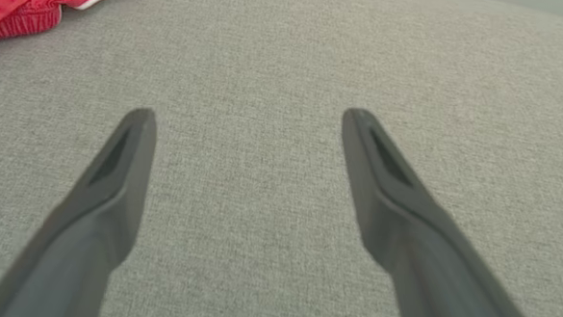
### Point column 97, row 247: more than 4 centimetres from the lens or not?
Yep

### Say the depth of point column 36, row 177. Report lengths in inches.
8.7 inches

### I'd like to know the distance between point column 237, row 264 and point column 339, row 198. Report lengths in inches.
2.6 inches

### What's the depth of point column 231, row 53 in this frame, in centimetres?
31.6 centimetres

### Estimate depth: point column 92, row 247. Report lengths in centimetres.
7.5 centimetres

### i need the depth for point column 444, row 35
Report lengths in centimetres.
40.3 centimetres

